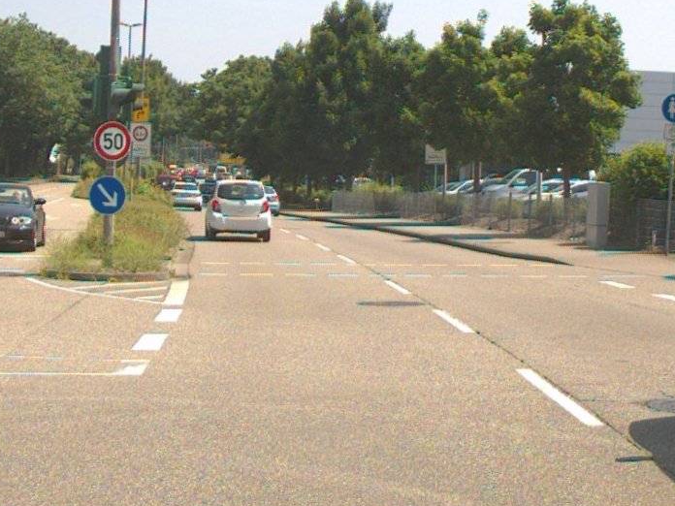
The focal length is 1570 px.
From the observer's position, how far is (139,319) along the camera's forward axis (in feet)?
55.6

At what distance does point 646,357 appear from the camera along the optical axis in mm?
13584

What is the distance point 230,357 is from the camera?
13323 mm

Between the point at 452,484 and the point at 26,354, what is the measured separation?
6496 millimetres

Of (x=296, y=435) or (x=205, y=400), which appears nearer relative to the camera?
(x=296, y=435)

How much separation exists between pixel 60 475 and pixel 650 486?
118 inches

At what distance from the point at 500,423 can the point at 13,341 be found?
623 centimetres

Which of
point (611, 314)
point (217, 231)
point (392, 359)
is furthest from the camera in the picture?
point (217, 231)

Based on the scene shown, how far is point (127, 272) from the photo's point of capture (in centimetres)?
2399

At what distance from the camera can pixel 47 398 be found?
10.7m

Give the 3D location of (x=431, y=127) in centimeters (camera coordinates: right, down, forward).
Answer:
(339, -434, 5686)

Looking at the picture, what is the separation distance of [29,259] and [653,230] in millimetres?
14214

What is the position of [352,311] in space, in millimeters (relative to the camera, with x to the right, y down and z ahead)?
(168, 642, 18258)

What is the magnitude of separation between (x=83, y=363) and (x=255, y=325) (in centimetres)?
378

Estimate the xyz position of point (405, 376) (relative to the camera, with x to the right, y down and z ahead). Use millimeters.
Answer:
(527, 906, 12090)

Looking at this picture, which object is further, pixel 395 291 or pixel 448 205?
pixel 448 205

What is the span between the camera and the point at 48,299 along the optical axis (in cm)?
1964

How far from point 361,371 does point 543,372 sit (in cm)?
144

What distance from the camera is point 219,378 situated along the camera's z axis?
39.6 ft

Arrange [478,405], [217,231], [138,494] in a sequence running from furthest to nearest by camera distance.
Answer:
[217,231] → [478,405] → [138,494]

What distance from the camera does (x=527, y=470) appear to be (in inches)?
323

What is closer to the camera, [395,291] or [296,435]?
[296,435]

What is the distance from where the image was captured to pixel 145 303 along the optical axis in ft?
62.7
